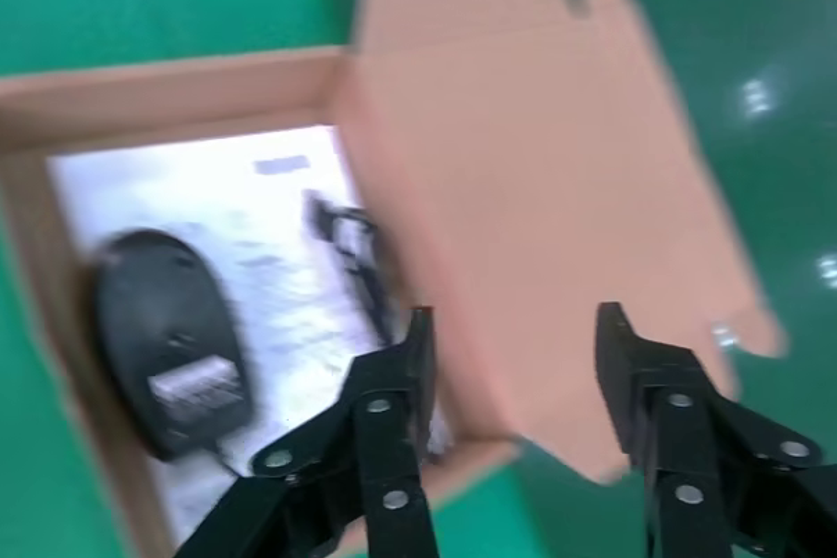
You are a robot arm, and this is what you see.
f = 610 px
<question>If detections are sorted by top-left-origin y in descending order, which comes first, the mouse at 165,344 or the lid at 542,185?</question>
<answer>the mouse</answer>
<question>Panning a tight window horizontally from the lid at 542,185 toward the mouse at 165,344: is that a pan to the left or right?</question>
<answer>left</answer>
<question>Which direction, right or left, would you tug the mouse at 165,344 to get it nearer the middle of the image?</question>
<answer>right</answer>
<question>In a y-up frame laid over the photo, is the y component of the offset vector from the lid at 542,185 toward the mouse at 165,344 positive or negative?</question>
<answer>negative</answer>
